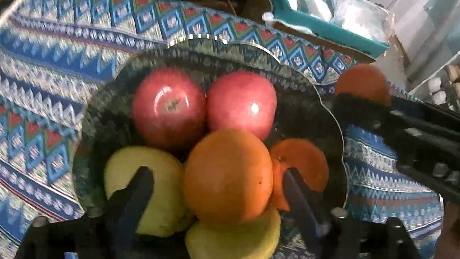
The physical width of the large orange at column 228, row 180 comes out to 5.4 centimetres.
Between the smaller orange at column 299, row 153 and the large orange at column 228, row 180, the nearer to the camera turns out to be the large orange.
